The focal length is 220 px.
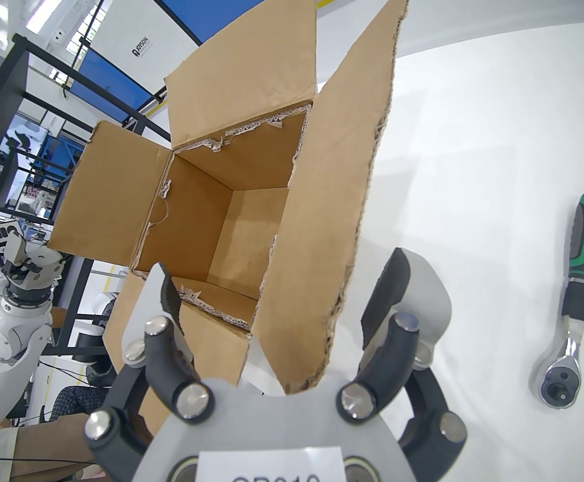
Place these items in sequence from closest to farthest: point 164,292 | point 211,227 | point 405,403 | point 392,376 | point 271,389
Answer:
point 392,376
point 164,292
point 405,403
point 271,389
point 211,227

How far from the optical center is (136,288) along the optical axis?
32.5 centimetres

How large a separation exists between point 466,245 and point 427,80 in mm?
263

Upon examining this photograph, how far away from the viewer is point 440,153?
0.920 feet

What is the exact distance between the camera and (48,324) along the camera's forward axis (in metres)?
0.405

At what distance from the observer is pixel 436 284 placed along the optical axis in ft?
0.252

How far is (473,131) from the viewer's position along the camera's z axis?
10.35 inches

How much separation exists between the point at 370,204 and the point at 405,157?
82 millimetres

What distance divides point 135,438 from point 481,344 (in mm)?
287

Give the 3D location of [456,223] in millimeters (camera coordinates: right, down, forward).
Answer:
(203, -14, 250)

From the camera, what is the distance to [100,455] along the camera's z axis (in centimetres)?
5.3

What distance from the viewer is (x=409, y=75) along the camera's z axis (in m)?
0.339

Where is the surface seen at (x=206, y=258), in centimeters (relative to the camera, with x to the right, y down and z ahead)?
(-16.4, 5.0, 47.5)

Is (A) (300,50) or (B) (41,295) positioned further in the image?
(B) (41,295)

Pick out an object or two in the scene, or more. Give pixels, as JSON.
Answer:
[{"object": "ratchet", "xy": [566, 314]}]

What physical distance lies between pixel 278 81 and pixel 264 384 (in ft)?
1.359

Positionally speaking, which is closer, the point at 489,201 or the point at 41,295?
the point at 489,201

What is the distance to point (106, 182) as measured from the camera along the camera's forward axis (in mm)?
350
